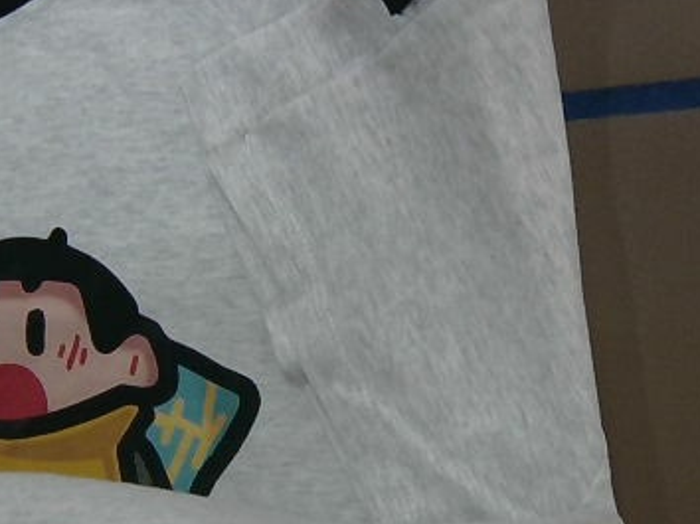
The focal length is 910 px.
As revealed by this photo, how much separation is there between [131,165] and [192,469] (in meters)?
0.125

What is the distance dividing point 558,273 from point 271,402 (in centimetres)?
12.4

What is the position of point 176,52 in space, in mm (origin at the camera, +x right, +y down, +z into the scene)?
(-67, -82, 367)

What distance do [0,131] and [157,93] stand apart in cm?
7.8

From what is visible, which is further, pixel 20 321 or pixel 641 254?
pixel 20 321

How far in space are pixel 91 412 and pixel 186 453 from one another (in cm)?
4.7

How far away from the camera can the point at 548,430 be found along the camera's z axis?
308 mm

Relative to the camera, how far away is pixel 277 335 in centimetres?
35.3

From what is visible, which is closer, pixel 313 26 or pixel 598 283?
pixel 598 283

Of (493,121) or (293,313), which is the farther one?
(293,313)

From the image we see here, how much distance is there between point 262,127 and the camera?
1.151ft

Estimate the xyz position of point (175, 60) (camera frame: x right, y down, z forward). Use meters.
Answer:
(-0.068, -0.079, 0.368)

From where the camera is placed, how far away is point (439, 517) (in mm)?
330

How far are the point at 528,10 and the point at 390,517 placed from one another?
18.7 centimetres

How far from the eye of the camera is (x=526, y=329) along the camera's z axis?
0.311 metres

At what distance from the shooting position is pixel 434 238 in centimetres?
33.0

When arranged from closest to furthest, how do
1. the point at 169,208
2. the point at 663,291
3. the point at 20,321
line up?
the point at 663,291 < the point at 169,208 < the point at 20,321

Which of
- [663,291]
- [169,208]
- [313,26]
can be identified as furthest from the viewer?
[169,208]

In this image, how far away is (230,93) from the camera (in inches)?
13.99

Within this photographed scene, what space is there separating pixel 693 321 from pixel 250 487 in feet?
0.589

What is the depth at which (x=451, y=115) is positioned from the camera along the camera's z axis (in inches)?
12.45

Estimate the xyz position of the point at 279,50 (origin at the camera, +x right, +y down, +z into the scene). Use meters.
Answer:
(-0.026, -0.079, 0.345)

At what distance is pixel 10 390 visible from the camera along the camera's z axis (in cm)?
40.4
